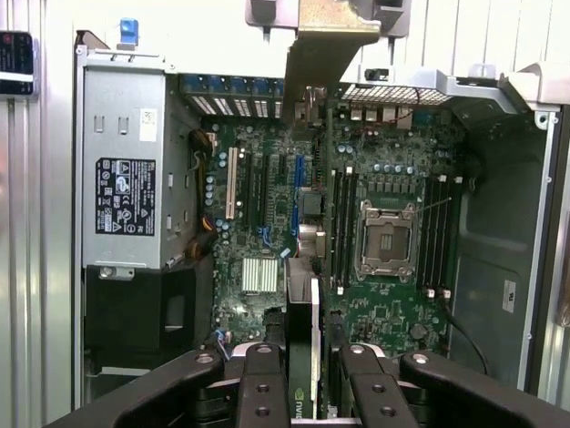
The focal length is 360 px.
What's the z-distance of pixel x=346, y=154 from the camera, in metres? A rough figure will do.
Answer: ~0.44 metres
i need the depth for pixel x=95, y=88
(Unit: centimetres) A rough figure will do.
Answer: ~29 centimetres
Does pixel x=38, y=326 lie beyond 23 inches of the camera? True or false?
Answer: false
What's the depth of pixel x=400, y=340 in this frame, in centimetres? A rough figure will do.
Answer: ~46 centimetres
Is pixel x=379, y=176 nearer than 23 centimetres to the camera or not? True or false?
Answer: false
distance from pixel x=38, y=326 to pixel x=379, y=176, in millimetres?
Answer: ~477 millimetres
